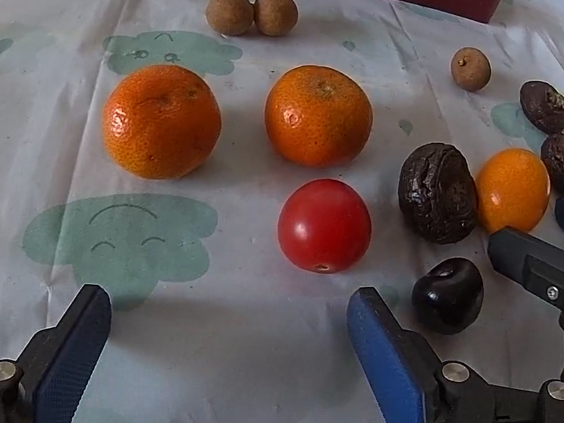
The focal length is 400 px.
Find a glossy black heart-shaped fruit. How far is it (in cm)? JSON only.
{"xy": [446, 295], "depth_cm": 11.0}
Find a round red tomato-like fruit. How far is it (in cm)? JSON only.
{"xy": [324, 226], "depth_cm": 11.6}
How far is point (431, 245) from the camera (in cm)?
14.0
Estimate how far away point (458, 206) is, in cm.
12.8
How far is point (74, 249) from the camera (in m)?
0.130
